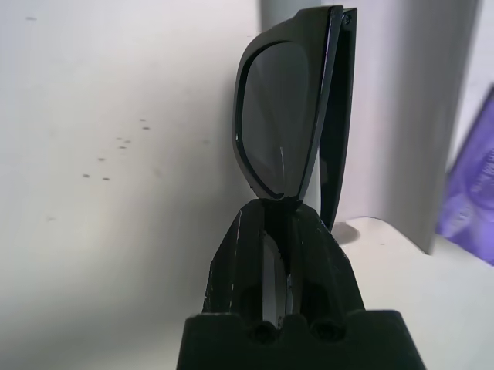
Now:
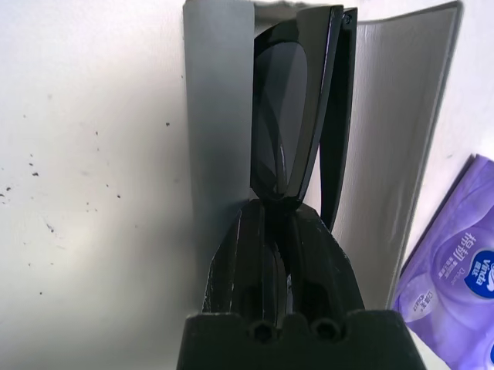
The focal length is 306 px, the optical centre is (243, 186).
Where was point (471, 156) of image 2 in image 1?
[491, 84]
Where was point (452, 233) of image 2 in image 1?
[482, 154]
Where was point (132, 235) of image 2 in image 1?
[220, 177]
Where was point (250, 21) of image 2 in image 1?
out of view
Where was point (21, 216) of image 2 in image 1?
[140, 167]
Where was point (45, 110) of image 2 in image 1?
[155, 79]
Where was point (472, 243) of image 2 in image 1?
out of view
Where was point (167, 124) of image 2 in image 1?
hidden
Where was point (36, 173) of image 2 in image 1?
[150, 131]
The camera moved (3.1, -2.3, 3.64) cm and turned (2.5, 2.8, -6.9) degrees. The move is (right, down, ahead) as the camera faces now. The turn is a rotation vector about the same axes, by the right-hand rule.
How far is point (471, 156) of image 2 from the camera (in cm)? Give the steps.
Match in image 1: (491, 84)
Lens distortion: small
Corrected for the turn = (491, 84) rotated by (-2.5, -2.8, 6.9) degrees = (474, 130)
Shift in y = 130 - 156 = -26 px
Pixels from centre = 130 - 186 = -56 px
Depth = (focal length · move down - pixels from centre · move ahead) / shift = (306 · (-2.3) - (-56) · 3.64) / (-26) = (-703.8 - (-203.84)) / (-26) = -499.96 / (-26) = 19.2 cm
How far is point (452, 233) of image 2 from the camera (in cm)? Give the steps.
Match in image 1: (482, 154)
Lens distortion: small
Corrected for the turn = (482, 154) rotated by (-2.5, -2.8, 6.9) degrees = (460, 195)
Shift in y = 195 - 233 = -38 px
Pixels from centre = 195 - 186 = 9 px
Depth = (focal length · move down - pixels from centre · move ahead) / shift = (306 · (-2.3) - 9 · 3.64) / (-38) = (-703.8 - 32.76) / (-38) = -736.56 / (-38) = 19.4 cm
